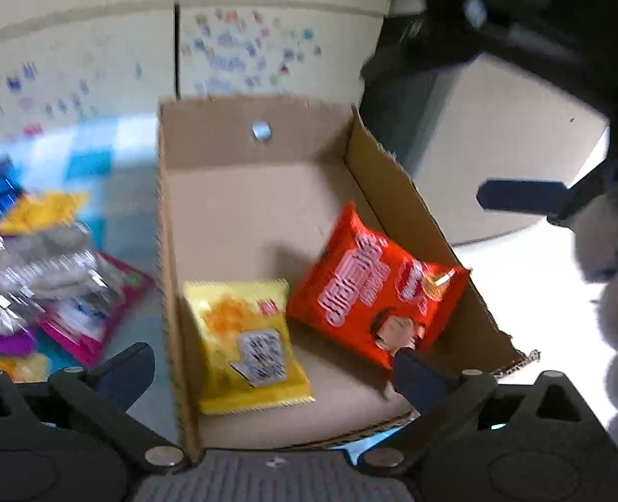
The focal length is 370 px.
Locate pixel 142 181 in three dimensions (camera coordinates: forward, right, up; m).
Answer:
(0.330, -0.160, 0.069)

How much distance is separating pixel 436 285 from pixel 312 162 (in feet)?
0.657

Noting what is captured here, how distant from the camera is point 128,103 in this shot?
0.383 m

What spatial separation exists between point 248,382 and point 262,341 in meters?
0.027

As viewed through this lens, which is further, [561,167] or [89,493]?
[561,167]

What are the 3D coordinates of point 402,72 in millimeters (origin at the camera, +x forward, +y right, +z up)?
(111, 32, 60)

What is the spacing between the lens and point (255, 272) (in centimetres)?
27.6

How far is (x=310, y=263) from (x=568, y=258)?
911mm

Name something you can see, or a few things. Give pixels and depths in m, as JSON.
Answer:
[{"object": "red snack bag", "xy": [373, 288], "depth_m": 0.232}, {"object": "open cardboard box", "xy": [256, 159], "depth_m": 0.352}, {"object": "blue checked tablecloth", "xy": [121, 149], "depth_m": 0.357}, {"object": "cream cabinet", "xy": [167, 49], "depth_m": 0.353}, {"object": "yellow waffle packet", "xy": [248, 344], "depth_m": 0.213}]

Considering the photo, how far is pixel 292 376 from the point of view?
214 millimetres

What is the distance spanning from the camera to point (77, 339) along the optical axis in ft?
0.679

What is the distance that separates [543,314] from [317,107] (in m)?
0.691

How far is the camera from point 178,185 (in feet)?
1.044

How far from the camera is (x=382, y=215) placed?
13.02 inches

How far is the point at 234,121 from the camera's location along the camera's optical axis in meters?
0.317

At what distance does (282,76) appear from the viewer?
1.438 ft

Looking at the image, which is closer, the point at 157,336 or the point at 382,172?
the point at 157,336

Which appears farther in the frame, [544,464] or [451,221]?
[451,221]
